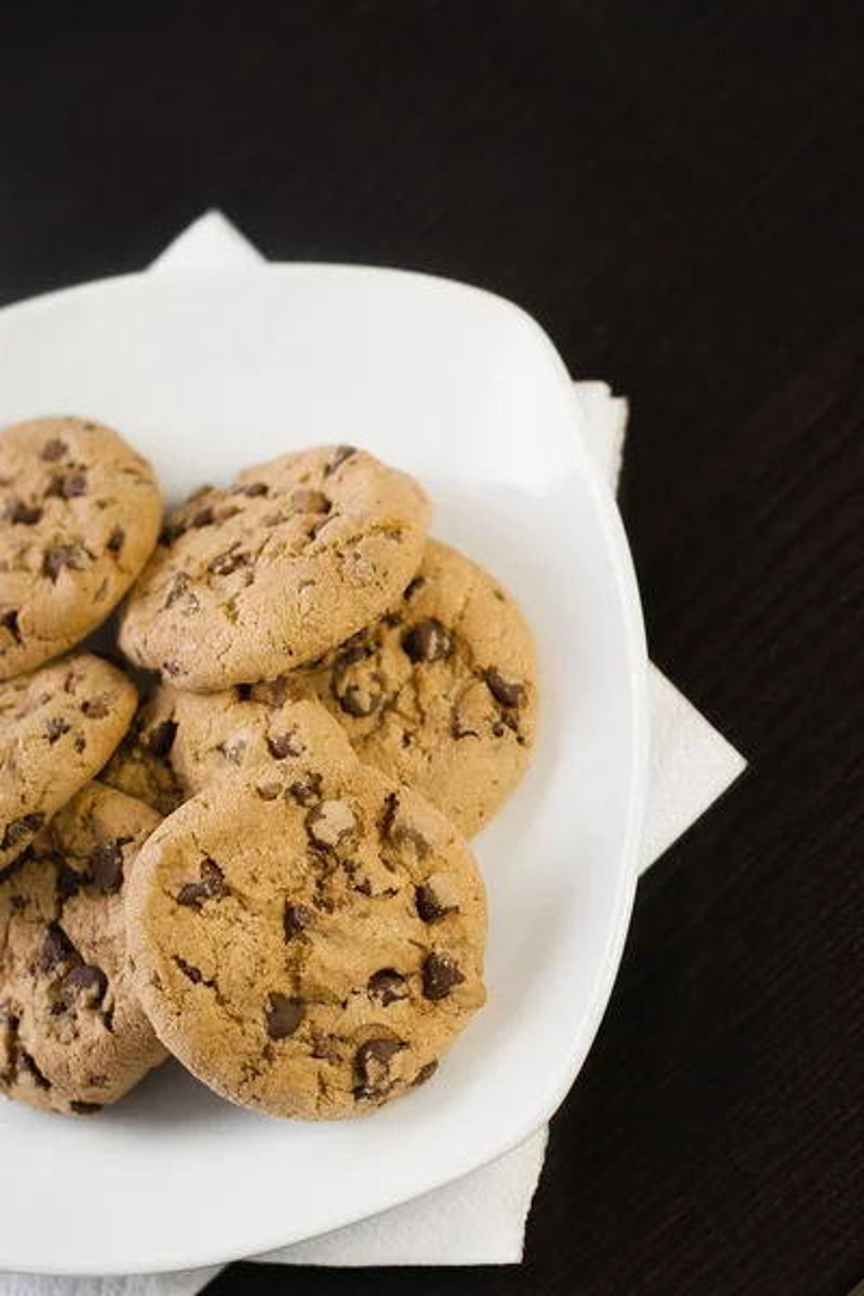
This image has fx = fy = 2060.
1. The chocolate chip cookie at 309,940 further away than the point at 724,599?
no
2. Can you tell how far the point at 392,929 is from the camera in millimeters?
353 mm
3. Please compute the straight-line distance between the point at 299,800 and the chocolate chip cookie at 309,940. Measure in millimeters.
24 mm
